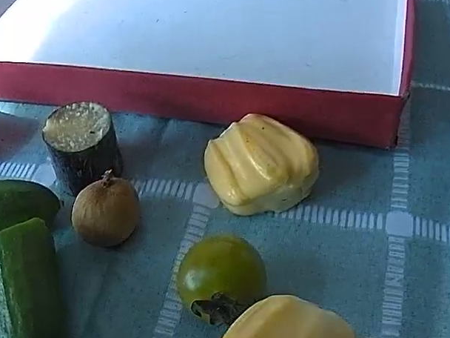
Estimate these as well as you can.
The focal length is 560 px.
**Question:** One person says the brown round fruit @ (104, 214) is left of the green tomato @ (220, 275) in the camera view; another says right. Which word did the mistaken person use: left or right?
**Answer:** right

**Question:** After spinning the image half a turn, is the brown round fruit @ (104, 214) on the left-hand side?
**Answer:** no

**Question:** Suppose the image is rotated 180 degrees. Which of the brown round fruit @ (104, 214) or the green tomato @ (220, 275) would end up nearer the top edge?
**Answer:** the green tomato

